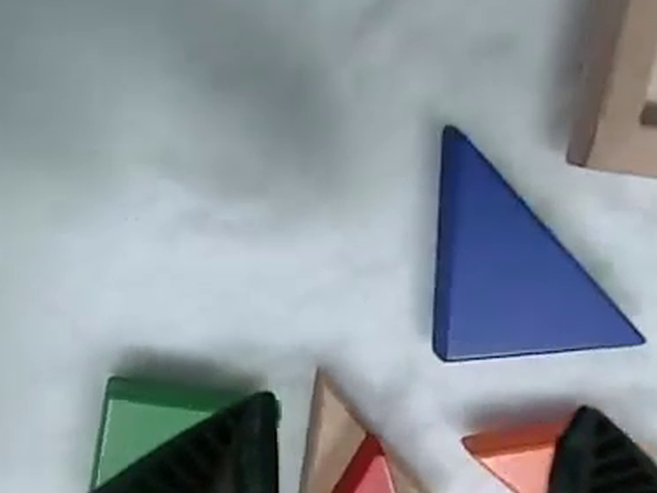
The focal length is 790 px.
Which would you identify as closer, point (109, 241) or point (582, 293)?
point (109, 241)

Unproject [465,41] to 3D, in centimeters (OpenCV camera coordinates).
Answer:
(2.8, -4.2, 16.9)

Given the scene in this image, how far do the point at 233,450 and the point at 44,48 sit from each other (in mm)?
81

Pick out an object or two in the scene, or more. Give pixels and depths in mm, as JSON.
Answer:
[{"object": "green square", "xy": [142, 432], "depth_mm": 165}, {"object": "blue triangle", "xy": [505, 278], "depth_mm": 187}, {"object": "tan triangle", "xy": [339, 439], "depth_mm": 186}]

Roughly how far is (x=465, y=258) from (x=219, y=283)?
0.183 feet

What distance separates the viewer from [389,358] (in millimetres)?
187

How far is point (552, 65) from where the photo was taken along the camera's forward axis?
17.8cm

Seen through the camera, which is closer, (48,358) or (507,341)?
(48,358)

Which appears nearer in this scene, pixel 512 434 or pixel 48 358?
pixel 48 358

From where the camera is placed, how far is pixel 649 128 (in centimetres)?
18.7

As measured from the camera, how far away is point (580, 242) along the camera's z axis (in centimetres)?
19.4

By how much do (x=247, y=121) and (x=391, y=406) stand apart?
0.077 metres

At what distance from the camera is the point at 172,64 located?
0.497 ft

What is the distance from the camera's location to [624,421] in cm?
21.7

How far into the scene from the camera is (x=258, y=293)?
17.3 centimetres

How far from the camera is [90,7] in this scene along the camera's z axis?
144mm

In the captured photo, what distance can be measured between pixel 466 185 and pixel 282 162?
0.137 feet

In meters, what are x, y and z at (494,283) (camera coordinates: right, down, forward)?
(0.038, 0.009, 0.186)
